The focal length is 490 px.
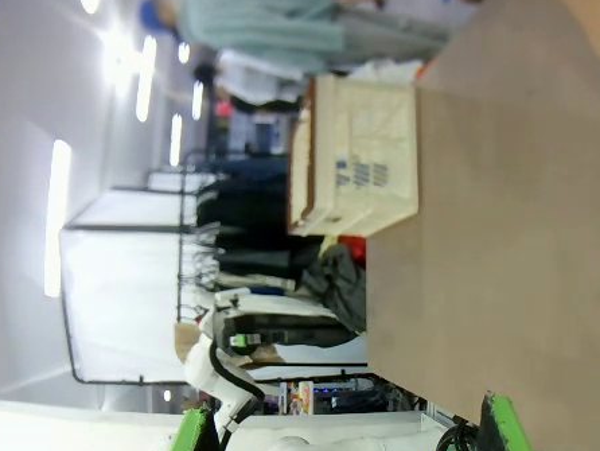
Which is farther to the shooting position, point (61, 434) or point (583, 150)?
point (61, 434)

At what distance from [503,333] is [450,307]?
0.538 feet

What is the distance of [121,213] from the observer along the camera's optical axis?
2.555m

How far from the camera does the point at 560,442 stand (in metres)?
0.423

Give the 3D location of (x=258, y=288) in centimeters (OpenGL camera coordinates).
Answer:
(-16.8, -25.6, -198.9)

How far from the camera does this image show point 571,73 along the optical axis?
1.454ft

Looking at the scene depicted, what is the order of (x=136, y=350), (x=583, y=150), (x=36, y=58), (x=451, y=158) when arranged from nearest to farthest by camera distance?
1. (x=583, y=150)
2. (x=451, y=158)
3. (x=136, y=350)
4. (x=36, y=58)

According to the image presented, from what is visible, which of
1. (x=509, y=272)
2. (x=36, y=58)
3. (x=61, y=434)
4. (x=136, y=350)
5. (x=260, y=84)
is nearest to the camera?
(x=509, y=272)

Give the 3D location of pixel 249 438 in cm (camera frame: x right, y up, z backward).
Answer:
(-20.2, -81.1, -176.5)

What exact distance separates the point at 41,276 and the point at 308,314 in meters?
1.809

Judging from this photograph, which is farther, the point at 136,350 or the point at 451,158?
the point at 136,350

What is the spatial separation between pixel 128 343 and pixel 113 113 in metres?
2.263

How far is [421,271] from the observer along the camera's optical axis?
86.0 cm

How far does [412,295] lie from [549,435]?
46.4 centimetres

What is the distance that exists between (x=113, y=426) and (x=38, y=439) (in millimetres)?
356

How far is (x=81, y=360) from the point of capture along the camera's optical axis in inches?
90.14

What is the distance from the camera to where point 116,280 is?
234.5 centimetres

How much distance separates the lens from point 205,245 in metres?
2.019

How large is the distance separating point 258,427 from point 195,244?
78.5 centimetres

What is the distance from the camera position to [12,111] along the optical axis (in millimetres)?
2527

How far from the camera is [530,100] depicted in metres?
0.524

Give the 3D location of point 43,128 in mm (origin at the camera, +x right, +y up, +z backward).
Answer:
(-1662, 645, -2869)

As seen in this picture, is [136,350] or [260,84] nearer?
[136,350]
